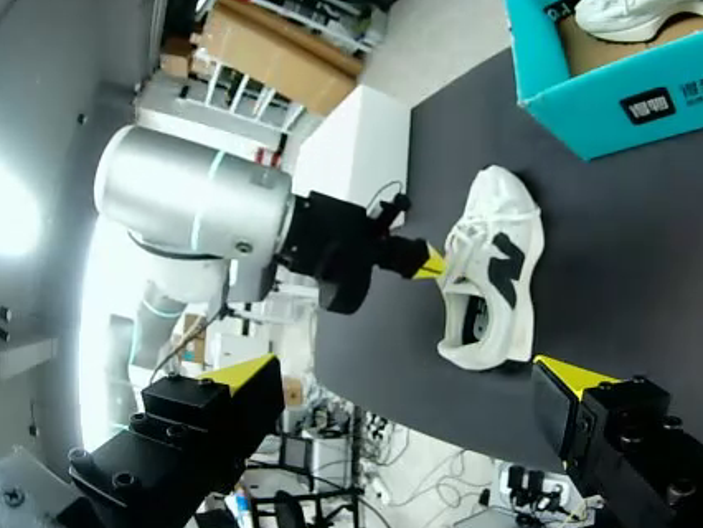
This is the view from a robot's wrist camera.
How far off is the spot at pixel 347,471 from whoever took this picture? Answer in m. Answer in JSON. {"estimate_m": 1.936}
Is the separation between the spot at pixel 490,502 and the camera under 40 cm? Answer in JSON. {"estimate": false}
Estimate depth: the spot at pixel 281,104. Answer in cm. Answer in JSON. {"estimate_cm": 466.9}
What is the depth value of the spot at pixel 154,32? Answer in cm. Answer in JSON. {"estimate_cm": 336.0}
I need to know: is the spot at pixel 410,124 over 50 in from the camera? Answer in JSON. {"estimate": false}
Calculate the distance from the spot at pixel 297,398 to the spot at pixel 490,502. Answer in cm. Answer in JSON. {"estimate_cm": 208.3}
